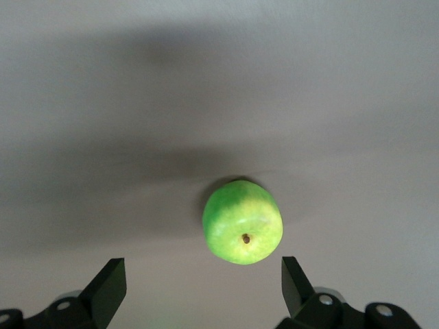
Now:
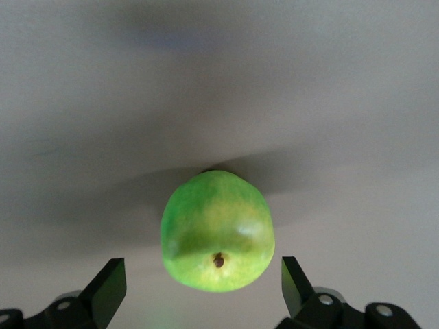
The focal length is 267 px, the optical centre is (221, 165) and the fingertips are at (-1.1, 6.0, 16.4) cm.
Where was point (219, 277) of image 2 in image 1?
[245, 251]
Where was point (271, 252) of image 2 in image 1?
[281, 236]
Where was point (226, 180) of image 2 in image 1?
[250, 186]
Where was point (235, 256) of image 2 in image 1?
[258, 236]
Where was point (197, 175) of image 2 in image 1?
[228, 183]
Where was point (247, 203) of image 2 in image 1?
[266, 201]
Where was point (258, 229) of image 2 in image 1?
[273, 218]
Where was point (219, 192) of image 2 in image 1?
[248, 192]
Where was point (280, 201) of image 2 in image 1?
[286, 203]
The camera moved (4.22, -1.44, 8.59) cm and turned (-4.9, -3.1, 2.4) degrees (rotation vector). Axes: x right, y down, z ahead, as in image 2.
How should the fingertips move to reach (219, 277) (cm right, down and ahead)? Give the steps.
In image 1: (245, 251)
Lens distortion: small
Corrected for the turn = (245, 251) rotated by (4.9, 3.1, -2.4) degrees = (262, 226)
Shift in y = 226 − 277 = -51 px
Pixels from centre = 226 − 165 = 61 px
Depth = (focal length × move down − pixels from centre × move ahead) ÷ shift = (267 × (-1.44) − 61 × 8.59) ÷ (-51) = (-384.48 − 523.99) ÷ (-51) = -908.47 ÷ (-51) = 17.8 cm
Right of the camera = (x − centre x) × depth ÷ focal length = (219 − 221) × 17.8 ÷ 267 = -0.1 cm
Down from the camera = (y − centre y) × depth ÷ focal length = (277 − 165) × 17.8 ÷ 267 = 7.5 cm
From the fingertips = (right, down, depth) − fingertips = (-0.1, 7.5, 17.8) − (-1.1, 6.0, 16.4) = (1.0, 1.5, 1.4) cm
Between the fingers? maybe
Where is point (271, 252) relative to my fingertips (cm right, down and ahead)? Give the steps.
In image 1: (281, 236)
Lens distortion: small
Corrected for the turn = (281, 236) rotated by (4.9, 3.1, -2.4) degrees = (298, 210)
Shift in y = 210 − 252 = -42 px
Pixels from centre = 210 − 165 = 45 px
Depth = (focal length × move down − pixels from centre × move ahead) ÷ shift = (267 × (-1.44) − 45 × 8.59) ÷ (-42) = (-384.48 − 386.55) ÷ (-42) = -771.03 ÷ (-42) = 18.4 cm
Right of the camera = (x − centre x) × depth ÷ focal length = (271 − 221) × 18.4 ÷ 267 = 3.4 cm
Down from the camera = (y − centre y) × depth ÷ focal length = (252 − 165) × 18.4 ÷ 267 = 6.0 cm
From the fingertips = (right, down, depth) − fingertips = (3.4, 6.0, 18.4) − (-1.1, 6.0, 16.4) = (4.5, 0.0, 2.0) cm
Between the fingers? no
